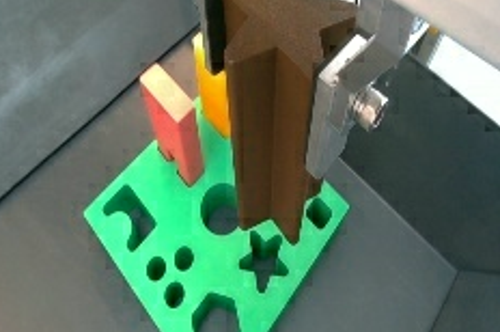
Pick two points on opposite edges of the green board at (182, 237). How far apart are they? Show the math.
Physical size ≈ 23.8 cm
Opposite edges: (108, 188), (286, 306)
Size in pixels = √((286 − 108)² + (306 − 188)²) = 214 px
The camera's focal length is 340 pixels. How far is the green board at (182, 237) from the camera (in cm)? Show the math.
Distance = focal length × physical size / size in pixels = 340 × 23.8 / 214 = 37.8 cm
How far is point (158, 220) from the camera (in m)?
0.399
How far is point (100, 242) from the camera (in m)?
0.437
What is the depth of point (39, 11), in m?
0.468
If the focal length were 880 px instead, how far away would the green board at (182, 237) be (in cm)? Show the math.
Distance = focal length × physical size / size in pixels = 880 × 23.8 / 214 = 97.9 cm
